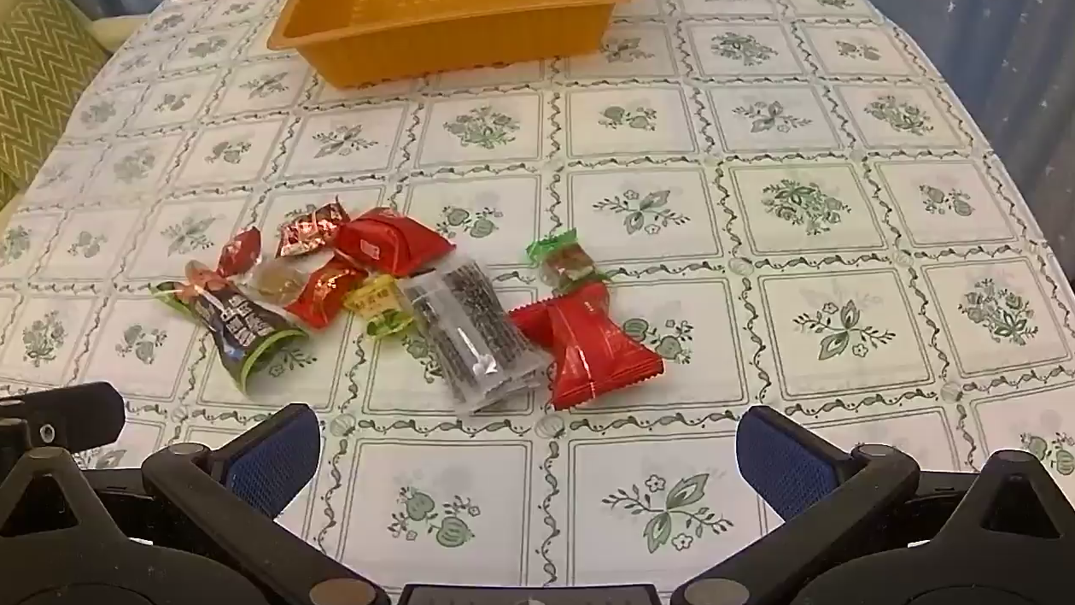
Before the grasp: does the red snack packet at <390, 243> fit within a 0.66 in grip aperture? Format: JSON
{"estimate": false}
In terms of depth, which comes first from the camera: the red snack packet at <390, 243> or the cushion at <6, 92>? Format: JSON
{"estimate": "red snack packet"}
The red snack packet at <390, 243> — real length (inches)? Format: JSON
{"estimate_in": 2.1}
